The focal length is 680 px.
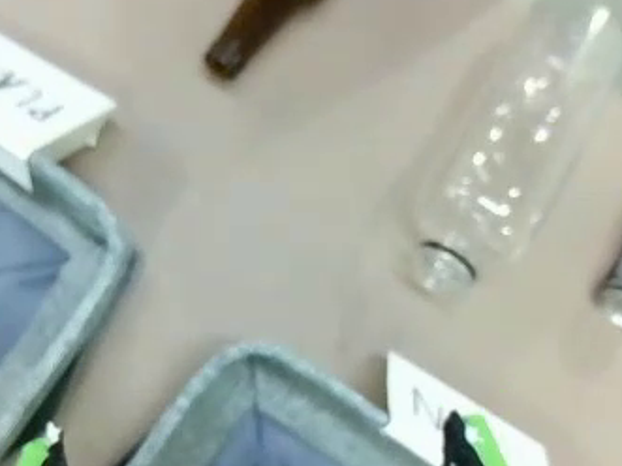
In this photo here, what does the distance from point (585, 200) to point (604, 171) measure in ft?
0.110

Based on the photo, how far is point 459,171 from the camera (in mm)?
478

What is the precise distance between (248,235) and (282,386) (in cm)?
9.9

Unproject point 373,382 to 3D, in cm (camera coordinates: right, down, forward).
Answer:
(4.1, 9.7, 43.7)

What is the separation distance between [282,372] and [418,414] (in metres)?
0.085

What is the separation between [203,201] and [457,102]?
0.661 ft

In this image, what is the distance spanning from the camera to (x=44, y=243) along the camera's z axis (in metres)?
0.406

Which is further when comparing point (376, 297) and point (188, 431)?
point (376, 297)

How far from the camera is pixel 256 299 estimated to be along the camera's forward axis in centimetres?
43.2

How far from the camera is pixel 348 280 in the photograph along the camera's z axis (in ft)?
1.468

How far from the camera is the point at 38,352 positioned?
1.232 feet

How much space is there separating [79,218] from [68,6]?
6.57 inches

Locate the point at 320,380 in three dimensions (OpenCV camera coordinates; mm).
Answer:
(6, 81, 372)

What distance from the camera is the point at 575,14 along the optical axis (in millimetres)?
495

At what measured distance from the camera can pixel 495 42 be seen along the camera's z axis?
51.1 centimetres

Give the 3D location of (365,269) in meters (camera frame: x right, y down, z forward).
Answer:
(0.036, 0.024, 0.451)

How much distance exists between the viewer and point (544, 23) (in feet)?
1.625

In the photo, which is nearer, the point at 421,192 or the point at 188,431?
the point at 188,431

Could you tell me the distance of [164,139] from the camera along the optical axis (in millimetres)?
438

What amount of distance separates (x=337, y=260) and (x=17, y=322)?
0.209 m
